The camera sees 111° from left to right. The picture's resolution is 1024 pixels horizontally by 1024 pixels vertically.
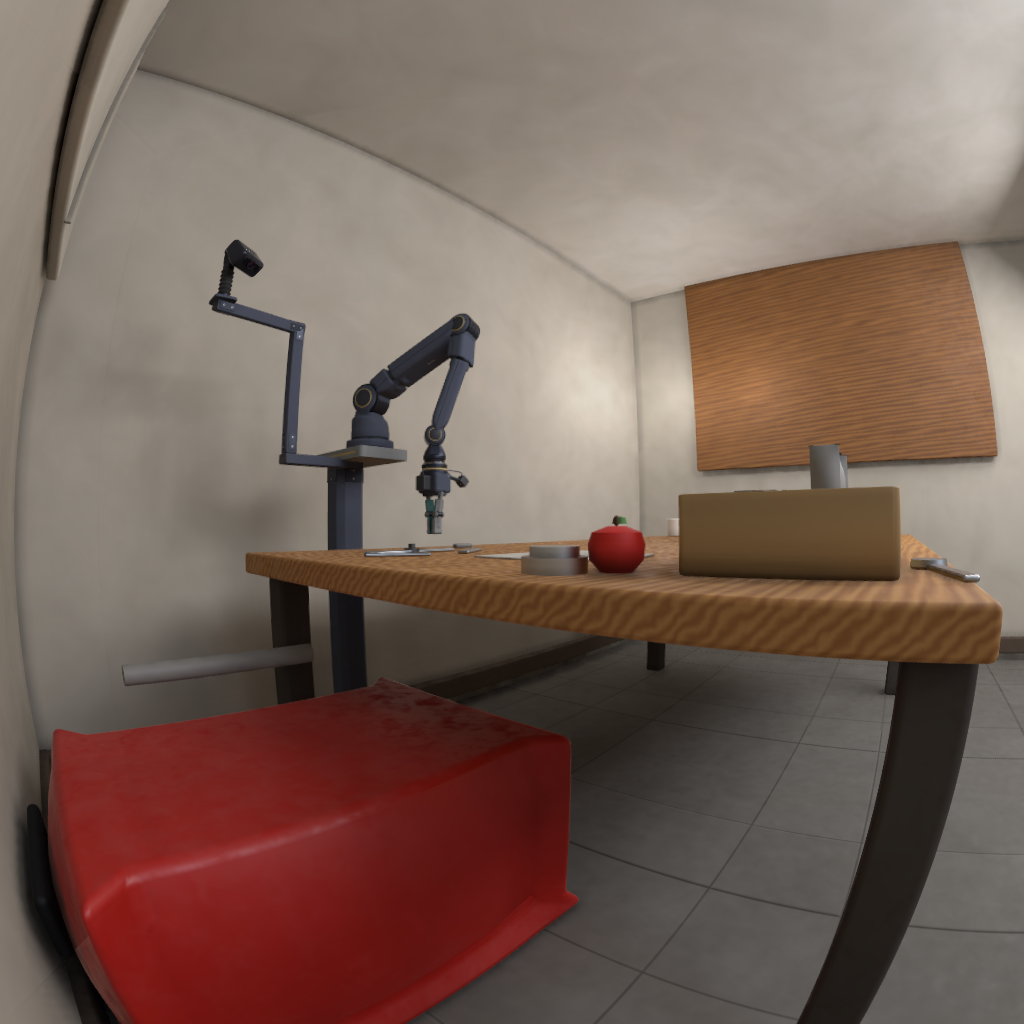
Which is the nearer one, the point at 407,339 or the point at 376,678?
the point at 376,678

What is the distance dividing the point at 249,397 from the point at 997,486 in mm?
3543

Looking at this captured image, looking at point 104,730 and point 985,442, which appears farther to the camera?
point 985,442

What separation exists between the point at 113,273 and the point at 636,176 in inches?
85.85

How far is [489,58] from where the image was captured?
4.477 ft

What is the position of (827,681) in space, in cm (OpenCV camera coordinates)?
(154.6, 83.1, 218.0)

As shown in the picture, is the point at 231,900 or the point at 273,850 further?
the point at 273,850

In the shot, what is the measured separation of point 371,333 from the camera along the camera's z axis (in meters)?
1.939

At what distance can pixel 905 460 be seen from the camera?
2.390 m

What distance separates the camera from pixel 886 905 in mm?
335

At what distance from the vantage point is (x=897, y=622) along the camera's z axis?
0.332 m

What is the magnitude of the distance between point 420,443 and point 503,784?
5.172 ft

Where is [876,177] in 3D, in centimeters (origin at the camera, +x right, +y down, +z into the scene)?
(172.5, -158.3, 172.3)

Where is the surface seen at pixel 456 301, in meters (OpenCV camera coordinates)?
(-0.255, -0.966, 2.286)

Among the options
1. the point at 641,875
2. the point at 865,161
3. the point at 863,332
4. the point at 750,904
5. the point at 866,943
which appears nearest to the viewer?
the point at 866,943

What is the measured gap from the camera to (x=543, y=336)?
2.776 m

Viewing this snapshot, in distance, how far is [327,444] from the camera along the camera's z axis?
1799mm

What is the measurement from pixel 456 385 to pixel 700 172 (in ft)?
5.794

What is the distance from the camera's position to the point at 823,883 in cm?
79.9

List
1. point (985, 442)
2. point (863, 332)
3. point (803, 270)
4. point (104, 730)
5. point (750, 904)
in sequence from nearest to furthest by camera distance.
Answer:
point (750, 904) < point (104, 730) < point (985, 442) < point (863, 332) < point (803, 270)

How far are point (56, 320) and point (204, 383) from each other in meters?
0.541

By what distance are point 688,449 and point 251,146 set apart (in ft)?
9.751

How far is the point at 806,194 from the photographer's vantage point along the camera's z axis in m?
2.005
